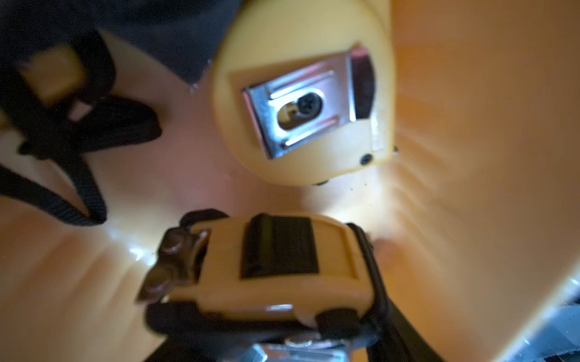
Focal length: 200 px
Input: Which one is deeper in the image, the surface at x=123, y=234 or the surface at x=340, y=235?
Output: Seen from the camera, of the surface at x=340, y=235 and the surface at x=123, y=234 the further one is the surface at x=123, y=234.
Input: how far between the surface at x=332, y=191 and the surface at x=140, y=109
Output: The distance separating the surface at x=332, y=191 and the surface at x=140, y=109 is roughly 3.5 inches.
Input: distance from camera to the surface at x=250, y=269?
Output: The estimated depth of the surface at x=250, y=269 from the camera is 2.4 inches.
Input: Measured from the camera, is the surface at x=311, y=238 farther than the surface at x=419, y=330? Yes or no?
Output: no
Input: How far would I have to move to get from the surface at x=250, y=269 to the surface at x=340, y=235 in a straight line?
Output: The distance of the surface at x=250, y=269 from the surface at x=340, y=235 is about 1.3 inches.
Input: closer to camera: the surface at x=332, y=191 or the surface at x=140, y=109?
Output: Between the surface at x=332, y=191 and the surface at x=140, y=109, the one that comes first in depth is the surface at x=140, y=109.
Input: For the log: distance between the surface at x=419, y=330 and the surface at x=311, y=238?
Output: The segment joining the surface at x=419, y=330 and the surface at x=311, y=238 has a length of 4.1 inches.
